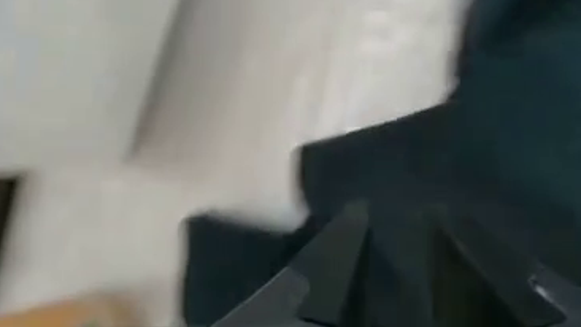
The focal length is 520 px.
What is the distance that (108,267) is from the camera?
440 millimetres

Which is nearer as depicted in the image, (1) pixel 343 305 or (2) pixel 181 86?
(1) pixel 343 305

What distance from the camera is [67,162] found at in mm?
389

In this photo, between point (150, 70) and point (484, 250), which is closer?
point (484, 250)

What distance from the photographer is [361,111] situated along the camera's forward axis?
0.39 metres

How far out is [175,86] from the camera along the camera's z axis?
1.457 ft

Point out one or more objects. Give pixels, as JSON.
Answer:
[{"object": "cloth", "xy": [394, 267]}]

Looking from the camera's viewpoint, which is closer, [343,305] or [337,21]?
[343,305]

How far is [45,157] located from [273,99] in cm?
16.6

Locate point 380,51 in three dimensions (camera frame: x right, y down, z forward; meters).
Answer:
(0.070, -0.087, 0.392)

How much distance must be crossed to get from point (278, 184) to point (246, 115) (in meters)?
0.06

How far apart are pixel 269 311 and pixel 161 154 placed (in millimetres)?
390

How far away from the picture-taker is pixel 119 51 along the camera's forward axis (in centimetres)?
39.9

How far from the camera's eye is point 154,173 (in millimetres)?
439

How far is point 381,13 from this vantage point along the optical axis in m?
0.40

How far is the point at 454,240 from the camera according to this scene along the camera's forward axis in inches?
3.24

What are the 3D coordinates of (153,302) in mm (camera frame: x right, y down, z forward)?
(-106, 109, 424)

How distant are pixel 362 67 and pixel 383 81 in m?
0.02
